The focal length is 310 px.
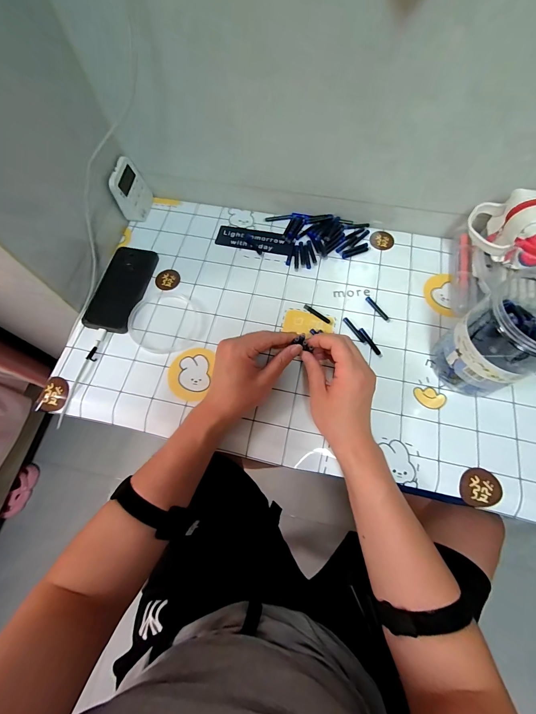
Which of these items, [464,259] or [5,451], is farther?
[5,451]

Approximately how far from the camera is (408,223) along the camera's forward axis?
52.9 cm

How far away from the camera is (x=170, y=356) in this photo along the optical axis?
18.00 inches

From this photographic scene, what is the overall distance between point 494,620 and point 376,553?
123.7 centimetres

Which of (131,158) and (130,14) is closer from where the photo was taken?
(130,14)

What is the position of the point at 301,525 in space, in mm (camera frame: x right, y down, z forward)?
(119, 594, 1083)

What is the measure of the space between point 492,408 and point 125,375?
514 millimetres

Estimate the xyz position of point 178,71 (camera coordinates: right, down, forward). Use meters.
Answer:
(-0.119, -0.381, 0.412)

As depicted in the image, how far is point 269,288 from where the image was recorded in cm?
49.6

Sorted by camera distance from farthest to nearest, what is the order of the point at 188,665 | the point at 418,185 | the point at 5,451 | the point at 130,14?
the point at 5,451 → the point at 418,185 → the point at 130,14 → the point at 188,665

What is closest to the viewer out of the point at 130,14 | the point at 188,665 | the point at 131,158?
the point at 188,665

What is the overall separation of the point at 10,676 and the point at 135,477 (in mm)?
164

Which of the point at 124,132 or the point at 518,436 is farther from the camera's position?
the point at 124,132

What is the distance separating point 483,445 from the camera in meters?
0.394

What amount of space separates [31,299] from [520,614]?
1.822 m

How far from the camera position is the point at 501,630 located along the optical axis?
106.1 cm

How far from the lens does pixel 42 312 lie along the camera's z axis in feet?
2.716

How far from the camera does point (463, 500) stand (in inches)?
14.89

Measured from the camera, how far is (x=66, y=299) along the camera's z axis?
46.7cm

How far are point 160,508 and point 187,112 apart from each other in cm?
53.7

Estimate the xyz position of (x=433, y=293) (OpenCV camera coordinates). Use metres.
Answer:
(0.262, -0.101, 0.484)

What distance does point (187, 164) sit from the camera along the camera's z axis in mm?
519

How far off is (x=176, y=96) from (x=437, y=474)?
621mm
